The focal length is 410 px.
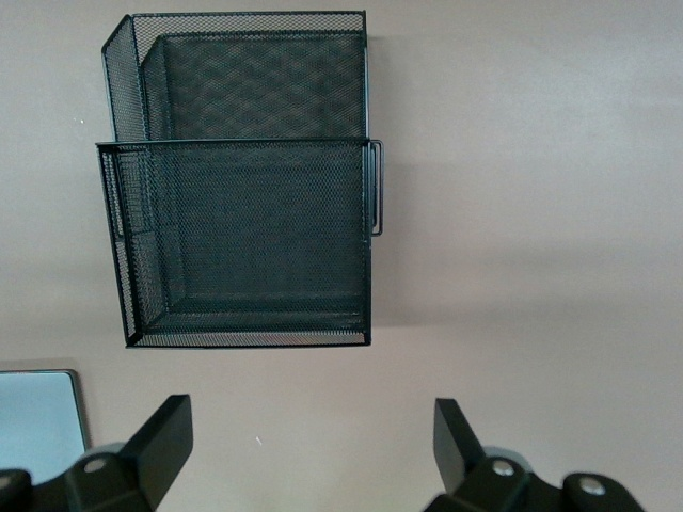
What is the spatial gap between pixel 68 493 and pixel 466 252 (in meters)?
0.507

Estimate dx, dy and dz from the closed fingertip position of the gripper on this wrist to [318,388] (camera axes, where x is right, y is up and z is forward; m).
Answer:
(-0.026, -0.128, 0.425)

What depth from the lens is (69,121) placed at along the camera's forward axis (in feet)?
1.679

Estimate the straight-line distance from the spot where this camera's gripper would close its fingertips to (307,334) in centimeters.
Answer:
26.0

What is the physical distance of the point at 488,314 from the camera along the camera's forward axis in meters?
0.564

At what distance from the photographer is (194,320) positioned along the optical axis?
0.467 metres

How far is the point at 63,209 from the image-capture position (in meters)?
0.535

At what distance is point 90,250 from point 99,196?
0.074 meters

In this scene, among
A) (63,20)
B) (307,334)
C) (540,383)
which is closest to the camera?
(307,334)

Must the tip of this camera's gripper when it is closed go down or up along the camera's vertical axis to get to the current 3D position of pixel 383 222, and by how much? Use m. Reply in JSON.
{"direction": "up", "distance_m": 0.105}

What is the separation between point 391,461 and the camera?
2.017 feet

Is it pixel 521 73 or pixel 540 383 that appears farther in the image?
pixel 540 383

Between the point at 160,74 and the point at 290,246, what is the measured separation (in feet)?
0.851

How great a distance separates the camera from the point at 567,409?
59.4 cm

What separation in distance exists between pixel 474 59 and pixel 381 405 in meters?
0.476

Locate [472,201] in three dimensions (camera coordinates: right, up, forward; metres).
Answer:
(0.165, 0.073, 0.532)

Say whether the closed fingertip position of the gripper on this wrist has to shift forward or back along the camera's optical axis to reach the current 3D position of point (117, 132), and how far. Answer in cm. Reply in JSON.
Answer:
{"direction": "forward", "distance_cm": 23.1}

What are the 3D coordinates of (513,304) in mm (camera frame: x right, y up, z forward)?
(231, -64, 561)

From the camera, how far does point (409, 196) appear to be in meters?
0.531

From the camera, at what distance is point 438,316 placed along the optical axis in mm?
565

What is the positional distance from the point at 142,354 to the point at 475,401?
0.479 metres

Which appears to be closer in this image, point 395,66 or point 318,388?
point 395,66

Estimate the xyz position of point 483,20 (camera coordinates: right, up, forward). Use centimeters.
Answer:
(16.6, 28.1, 48.6)

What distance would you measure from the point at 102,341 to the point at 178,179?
259 mm

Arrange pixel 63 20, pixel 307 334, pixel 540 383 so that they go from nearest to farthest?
pixel 307 334
pixel 63 20
pixel 540 383

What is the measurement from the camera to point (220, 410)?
0.598 meters

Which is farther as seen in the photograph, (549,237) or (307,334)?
(549,237)
